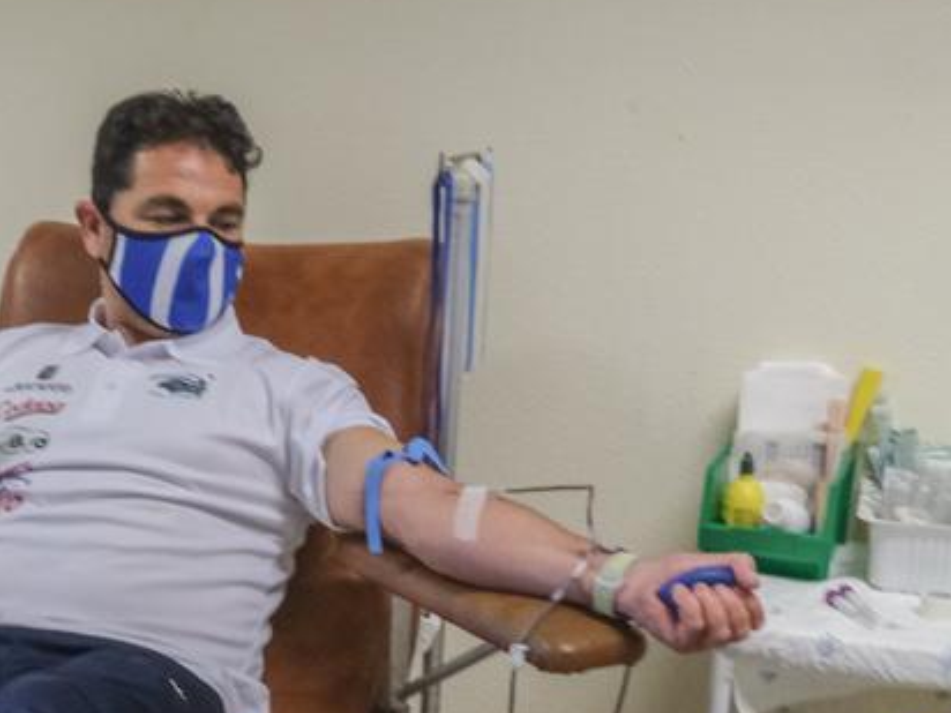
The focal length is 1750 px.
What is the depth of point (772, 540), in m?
1.813
